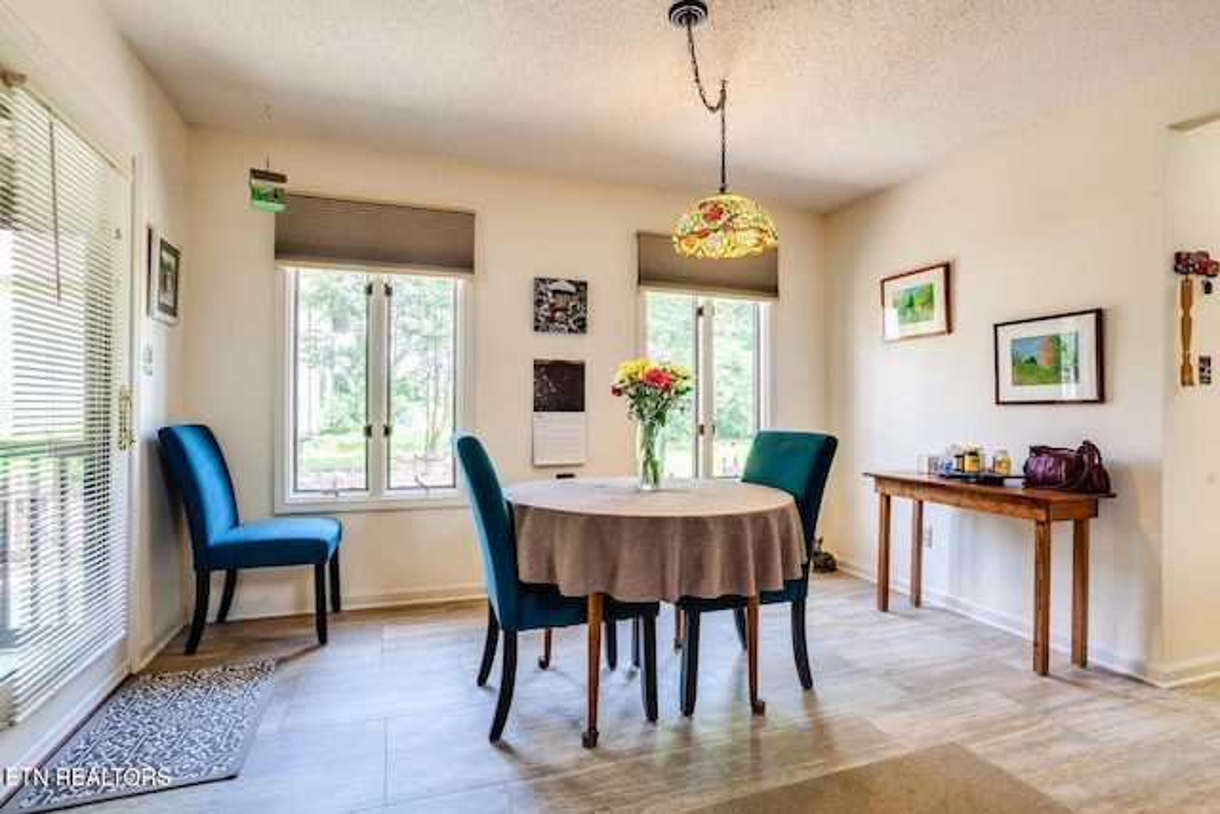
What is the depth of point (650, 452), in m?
2.623
